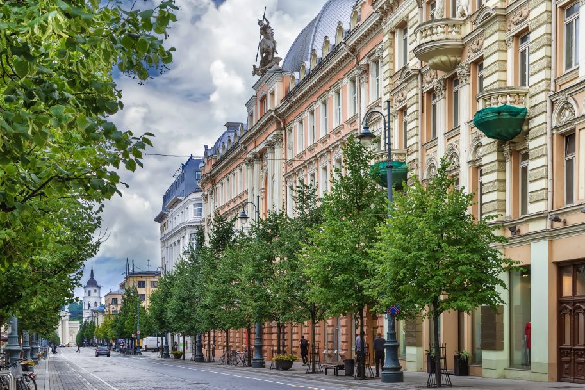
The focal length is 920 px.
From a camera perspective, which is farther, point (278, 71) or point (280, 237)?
point (278, 71)

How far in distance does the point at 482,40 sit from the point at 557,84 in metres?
5.38

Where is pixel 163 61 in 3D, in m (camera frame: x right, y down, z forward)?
(-1.21, -1.25, 8.63)

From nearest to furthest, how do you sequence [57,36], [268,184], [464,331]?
[57,36]
[464,331]
[268,184]

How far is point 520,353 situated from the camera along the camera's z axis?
29313 millimetres

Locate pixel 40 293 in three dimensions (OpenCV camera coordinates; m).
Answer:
(-6.13, 2.40, 22.40)

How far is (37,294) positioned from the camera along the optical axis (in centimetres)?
2151

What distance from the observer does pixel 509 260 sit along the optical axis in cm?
2665

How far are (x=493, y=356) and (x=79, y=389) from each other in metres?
14.5

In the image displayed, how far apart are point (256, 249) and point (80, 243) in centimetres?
2038

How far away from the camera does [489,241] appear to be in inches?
1070

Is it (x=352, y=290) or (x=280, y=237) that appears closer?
(x=352, y=290)

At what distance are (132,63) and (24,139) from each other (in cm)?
141

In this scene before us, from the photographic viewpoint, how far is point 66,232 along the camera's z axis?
2357cm

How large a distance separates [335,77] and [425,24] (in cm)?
1753

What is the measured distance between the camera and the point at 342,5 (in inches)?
2313

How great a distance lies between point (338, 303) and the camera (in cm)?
3227

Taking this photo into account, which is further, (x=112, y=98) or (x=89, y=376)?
(x=89, y=376)

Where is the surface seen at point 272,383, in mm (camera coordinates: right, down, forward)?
(-683, 6480, 31618)

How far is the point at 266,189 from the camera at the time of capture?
68.2 m

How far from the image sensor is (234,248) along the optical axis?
58369 millimetres

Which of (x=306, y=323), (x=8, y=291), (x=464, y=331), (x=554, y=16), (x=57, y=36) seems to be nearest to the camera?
(x=57, y=36)

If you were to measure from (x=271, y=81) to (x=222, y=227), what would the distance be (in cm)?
1103
